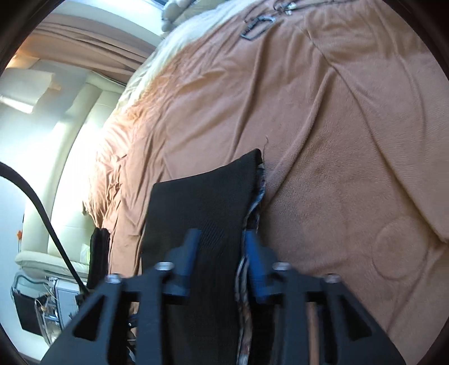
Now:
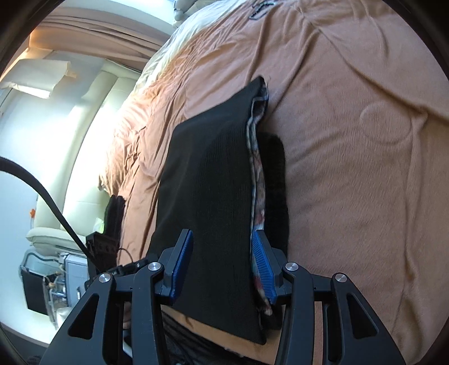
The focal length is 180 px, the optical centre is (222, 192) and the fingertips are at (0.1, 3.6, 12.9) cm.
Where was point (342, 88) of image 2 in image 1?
[364, 188]
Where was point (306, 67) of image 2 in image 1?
[319, 135]
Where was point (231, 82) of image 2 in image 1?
[218, 130]
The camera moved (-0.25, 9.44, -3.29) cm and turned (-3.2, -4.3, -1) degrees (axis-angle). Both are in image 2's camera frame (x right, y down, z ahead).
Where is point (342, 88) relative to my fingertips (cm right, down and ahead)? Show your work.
Same point in image 1: (364, 188)
Lens distortion: too large to triangulate
Depth by eye ≈ 11.7 cm
Right of the camera ≈ 11.1 cm
Down from the camera ≈ -9.6 cm
Offset = (right, down, depth) − fingertips = (11.1, -9.6, 11.7) − (0.1, 3.6, 12.9) = (11.0, -13.2, -1.2) cm
If I closed now, would that point be between the fingertips? no
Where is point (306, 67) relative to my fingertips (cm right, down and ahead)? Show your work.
Same point in image 1: (319, 135)
Lens distortion: too large to triangulate
Depth by eye ≈ 15.3 cm
Right of the camera ≈ 9.8 cm
Down from the camera ≈ -14.6 cm
Offset = (right, down, depth) − fingertips = (9.8, -14.6, 15.3) − (0.1, 3.6, 12.9) = (9.7, -18.2, 2.4) cm
If I closed now, would that point be between the fingertips? no
